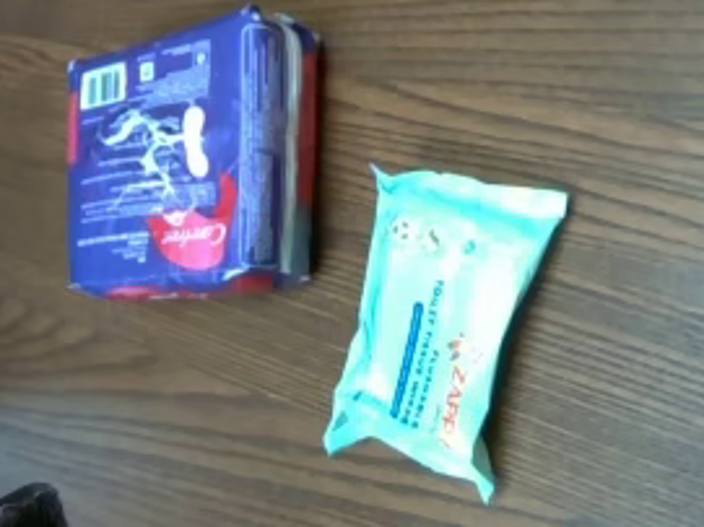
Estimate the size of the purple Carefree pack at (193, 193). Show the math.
Physical size ≈ 12.0 cm
Edge pixels: (193, 29), (193, 294)
Size in the image = 294 − 29 = 265 px
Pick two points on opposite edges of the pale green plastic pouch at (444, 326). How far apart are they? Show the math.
Physical size ≈ 11.9 cm
Edge pixels: (419, 461), (472, 180)
Size in the image = √((472 − 419)² + (461 − 180)²) = 286 px
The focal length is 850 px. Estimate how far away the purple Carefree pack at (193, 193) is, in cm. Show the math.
Depth = focal length × physical size / size in the image = 850 × 12.0 / 265 = 38.5 cm
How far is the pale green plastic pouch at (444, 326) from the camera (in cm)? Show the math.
Depth = focal length × physical size / size in the image = 850 × 11.9 / 286 = 35.4 cm
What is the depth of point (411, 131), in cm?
38.9
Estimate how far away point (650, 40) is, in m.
0.339
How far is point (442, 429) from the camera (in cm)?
33.9
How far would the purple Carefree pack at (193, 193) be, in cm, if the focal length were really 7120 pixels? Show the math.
Depth = focal length × physical size / size in the image = 7120 × 12.0 / 265 = 322.4 cm
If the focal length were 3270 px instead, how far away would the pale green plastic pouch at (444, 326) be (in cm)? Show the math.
Depth = focal length × physical size / size in the image = 3270 × 11.9 / 286 = 136.1 cm
